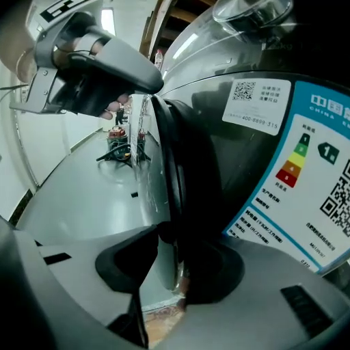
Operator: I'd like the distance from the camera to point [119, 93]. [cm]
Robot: approx. 10.1 cm
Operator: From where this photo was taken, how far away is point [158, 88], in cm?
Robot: approx. 9.9 cm
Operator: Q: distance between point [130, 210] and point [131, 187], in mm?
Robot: approx. 302 mm
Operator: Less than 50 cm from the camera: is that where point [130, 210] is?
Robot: no
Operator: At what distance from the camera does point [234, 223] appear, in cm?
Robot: approx. 6.7 cm
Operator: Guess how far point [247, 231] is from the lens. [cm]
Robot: approx. 5.5 cm
